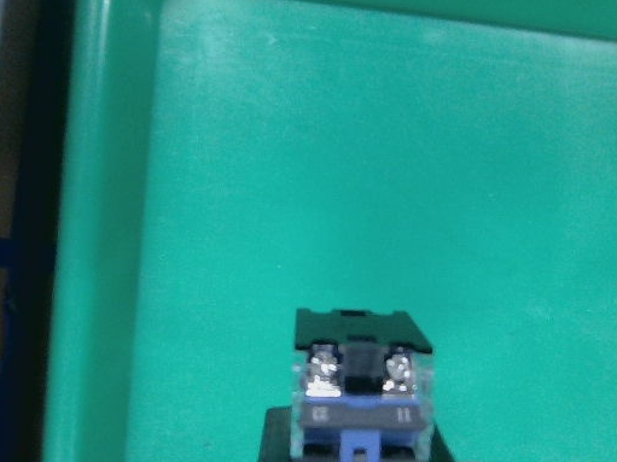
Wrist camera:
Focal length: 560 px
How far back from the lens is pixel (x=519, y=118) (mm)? 209 mm
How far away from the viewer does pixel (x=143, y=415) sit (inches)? 7.8 in
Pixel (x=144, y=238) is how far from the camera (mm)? 194 mm
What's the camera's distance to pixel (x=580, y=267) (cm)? 21.5 cm
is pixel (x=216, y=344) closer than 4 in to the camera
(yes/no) No
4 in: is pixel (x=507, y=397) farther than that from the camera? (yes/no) Yes
